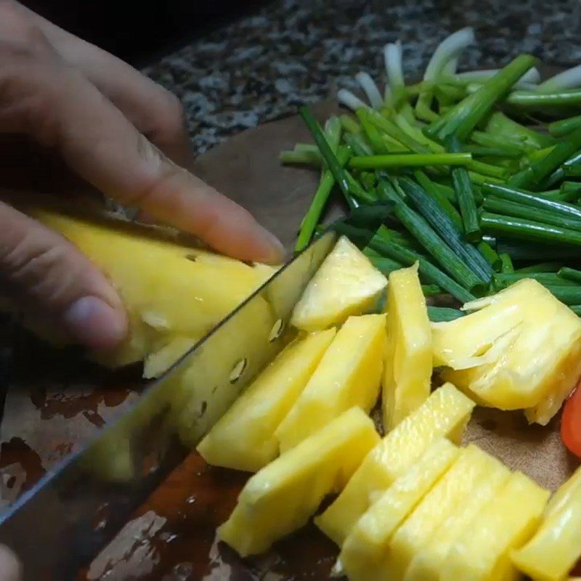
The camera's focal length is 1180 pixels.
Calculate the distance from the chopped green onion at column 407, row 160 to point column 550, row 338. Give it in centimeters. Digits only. 11.6
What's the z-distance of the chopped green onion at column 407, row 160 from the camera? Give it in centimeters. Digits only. 47.8
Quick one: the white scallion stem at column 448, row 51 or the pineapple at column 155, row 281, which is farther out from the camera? white scallion stem
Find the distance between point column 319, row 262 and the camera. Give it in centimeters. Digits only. 42.6
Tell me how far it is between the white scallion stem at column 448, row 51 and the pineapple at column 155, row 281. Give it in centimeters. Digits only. 21.6
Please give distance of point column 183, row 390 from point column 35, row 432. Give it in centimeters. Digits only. 6.9
